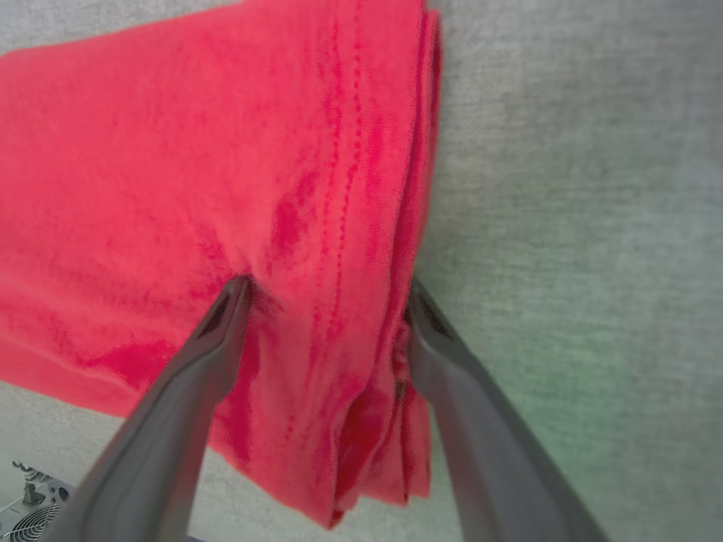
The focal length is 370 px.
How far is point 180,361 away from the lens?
0.235ft

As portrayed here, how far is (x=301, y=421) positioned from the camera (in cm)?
9.8

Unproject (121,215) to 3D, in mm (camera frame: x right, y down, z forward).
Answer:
(-74, -17, 105)

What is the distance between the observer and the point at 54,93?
0.099 metres

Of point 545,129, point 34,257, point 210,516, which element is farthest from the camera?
point 210,516

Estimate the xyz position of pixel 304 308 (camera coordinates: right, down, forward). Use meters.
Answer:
(-0.015, 0.009, 0.094)

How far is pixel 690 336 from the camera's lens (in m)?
0.086

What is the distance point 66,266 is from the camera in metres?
0.114

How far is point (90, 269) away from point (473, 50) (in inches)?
5.03

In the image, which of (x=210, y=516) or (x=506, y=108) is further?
(x=210, y=516)

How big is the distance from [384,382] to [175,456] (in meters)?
0.052

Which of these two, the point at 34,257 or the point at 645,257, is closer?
the point at 645,257

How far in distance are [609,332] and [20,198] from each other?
18.2cm

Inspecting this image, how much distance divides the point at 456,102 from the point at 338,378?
0.071 m

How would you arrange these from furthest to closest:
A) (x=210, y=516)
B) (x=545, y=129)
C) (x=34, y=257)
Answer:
(x=210, y=516), (x=34, y=257), (x=545, y=129)

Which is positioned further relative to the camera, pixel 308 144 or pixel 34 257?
pixel 34 257

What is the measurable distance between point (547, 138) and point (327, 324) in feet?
0.213

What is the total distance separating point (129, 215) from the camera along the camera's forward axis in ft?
0.343

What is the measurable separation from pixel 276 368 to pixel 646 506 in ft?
0.331

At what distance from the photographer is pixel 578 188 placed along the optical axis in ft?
0.276

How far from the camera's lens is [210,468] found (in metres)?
0.130

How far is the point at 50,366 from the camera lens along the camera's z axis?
12.9cm

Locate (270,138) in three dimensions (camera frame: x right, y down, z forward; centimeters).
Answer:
(-2.3, -3.3, 8.9)
